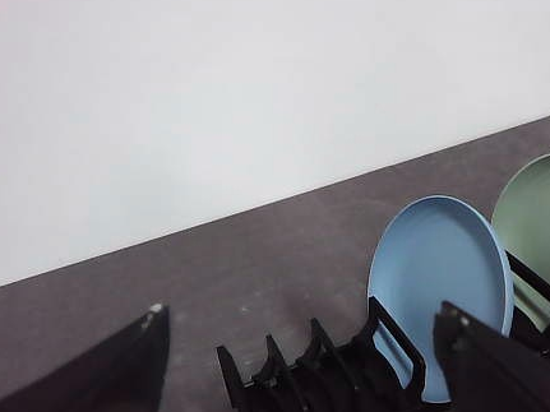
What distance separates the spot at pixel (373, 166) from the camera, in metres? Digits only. 0.989
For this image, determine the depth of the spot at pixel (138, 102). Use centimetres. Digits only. 81.4
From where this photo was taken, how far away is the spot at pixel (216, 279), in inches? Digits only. 31.7
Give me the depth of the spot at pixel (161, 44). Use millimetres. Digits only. 786
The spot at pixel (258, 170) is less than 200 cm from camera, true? yes
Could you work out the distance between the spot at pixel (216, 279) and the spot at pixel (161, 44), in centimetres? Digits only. 32.8
